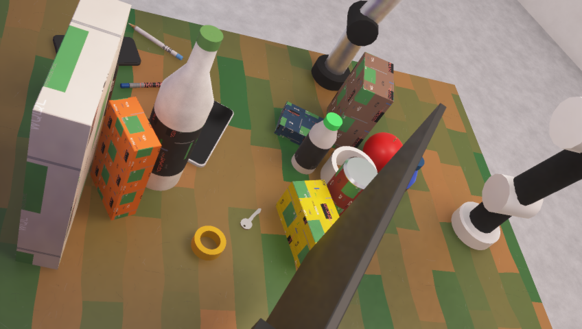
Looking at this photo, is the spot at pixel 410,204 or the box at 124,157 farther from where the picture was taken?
spot at pixel 410,204
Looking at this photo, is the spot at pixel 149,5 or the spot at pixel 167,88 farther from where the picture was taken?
spot at pixel 149,5
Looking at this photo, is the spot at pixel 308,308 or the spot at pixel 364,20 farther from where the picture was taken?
spot at pixel 364,20
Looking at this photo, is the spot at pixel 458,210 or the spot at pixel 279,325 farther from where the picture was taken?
spot at pixel 458,210
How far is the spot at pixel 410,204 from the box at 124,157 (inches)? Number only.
23.1
